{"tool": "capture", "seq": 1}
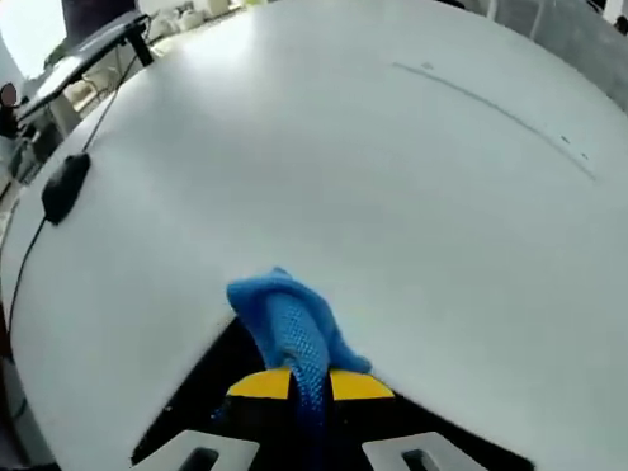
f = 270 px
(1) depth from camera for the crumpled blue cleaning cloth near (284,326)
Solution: I'd estimate 0.111 m.
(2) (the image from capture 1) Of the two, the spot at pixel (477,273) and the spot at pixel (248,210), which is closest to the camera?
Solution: Pretty sure it's the spot at pixel (477,273).
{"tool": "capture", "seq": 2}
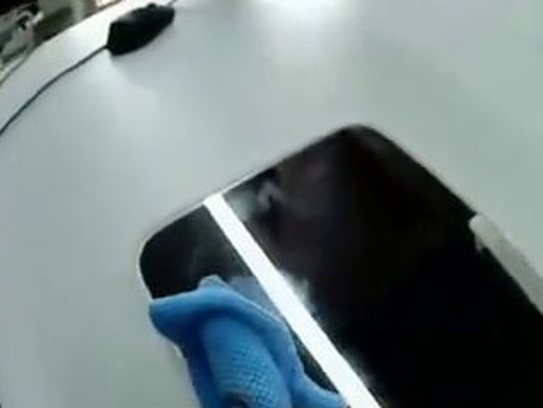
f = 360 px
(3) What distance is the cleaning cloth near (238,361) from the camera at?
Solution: It's about 0.106 m away.
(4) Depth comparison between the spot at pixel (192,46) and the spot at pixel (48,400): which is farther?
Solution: The spot at pixel (192,46) sits farther back.
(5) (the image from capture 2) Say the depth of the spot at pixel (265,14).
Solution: Somewhere near 0.365 m.
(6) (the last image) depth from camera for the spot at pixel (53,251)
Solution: It's roughly 0.192 m from the lens.
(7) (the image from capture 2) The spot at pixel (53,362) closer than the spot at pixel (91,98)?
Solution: yes
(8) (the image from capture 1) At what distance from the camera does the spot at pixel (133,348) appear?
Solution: Close to 0.142 m.
